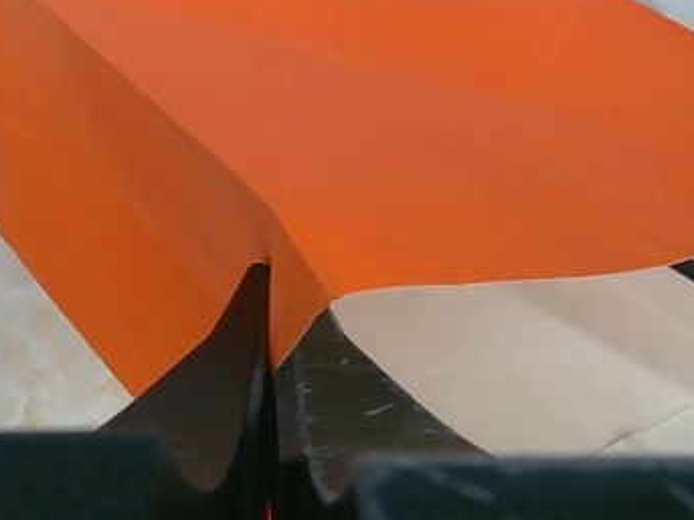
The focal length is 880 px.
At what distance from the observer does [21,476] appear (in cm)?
3.3

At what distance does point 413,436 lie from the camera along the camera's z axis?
35 millimetres

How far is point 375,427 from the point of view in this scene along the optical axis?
0.084 meters

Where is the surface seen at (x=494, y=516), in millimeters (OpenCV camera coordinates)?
(5, 9, 34)

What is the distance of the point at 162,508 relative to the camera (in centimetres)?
3.9

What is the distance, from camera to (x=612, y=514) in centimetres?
3.4

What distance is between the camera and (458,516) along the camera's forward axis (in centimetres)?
3.4

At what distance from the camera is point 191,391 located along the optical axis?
3.60 inches

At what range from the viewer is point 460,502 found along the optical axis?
0.034 m

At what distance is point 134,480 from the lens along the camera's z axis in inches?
1.40

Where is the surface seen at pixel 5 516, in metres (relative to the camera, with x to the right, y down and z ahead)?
(-0.013, 0.009, 0.032)
